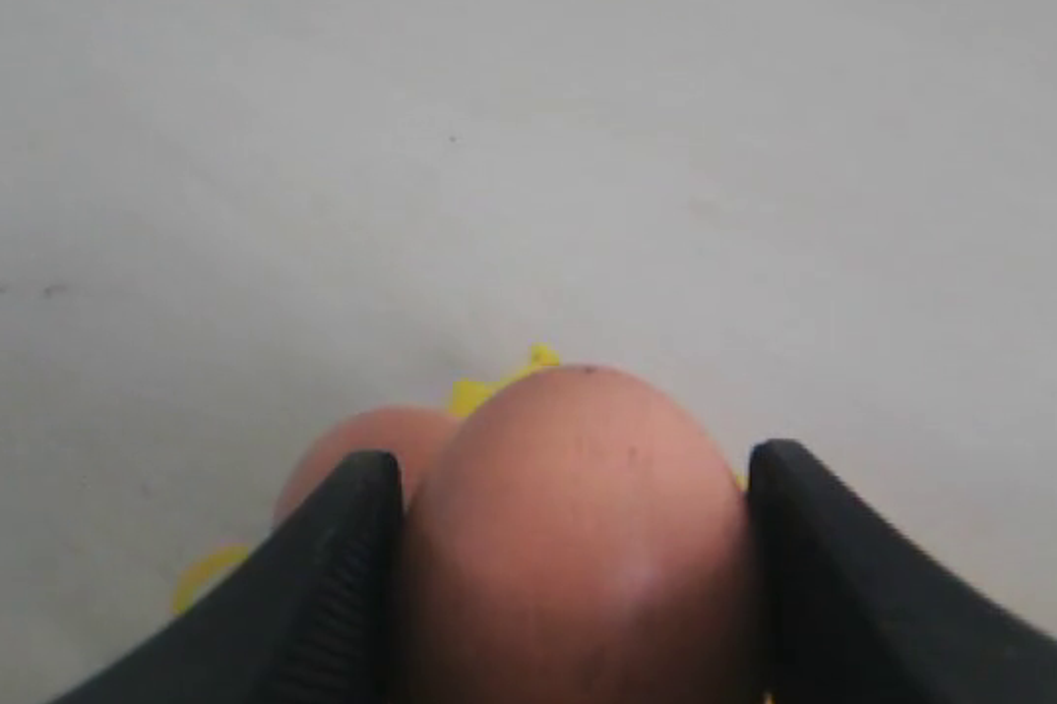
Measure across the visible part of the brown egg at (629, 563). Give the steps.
Actual size ≈ 3.7 cm
Edges: (400, 563), (754, 563)
Apparent size = 754 - 400 = 354 px
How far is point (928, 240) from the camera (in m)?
0.25
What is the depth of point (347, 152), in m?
0.32
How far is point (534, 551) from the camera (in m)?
0.09
